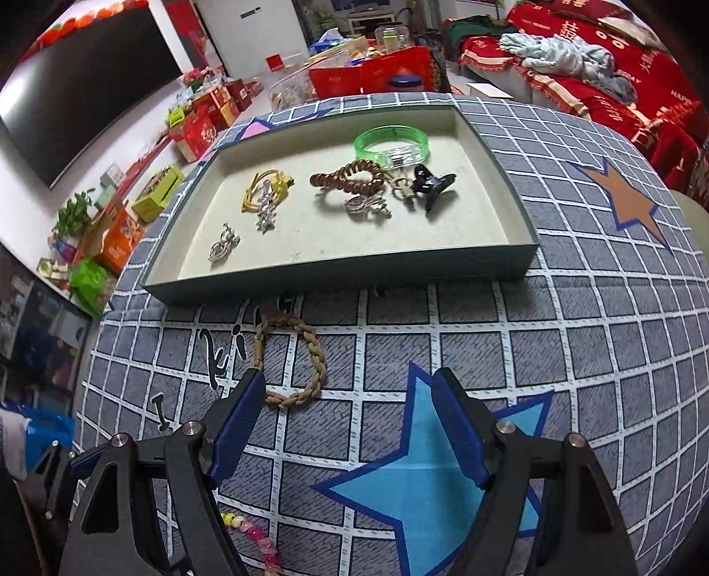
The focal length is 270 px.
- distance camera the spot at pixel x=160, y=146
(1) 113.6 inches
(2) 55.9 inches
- 2
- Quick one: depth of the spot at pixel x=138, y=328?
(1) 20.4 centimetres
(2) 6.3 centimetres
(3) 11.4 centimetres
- 1
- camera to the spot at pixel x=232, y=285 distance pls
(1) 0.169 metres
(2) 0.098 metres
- 1
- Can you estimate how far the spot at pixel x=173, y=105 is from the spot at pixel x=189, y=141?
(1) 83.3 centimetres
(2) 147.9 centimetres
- 1
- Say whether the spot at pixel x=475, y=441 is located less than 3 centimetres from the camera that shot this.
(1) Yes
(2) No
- 2
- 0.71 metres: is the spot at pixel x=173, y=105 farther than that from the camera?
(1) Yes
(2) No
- 1
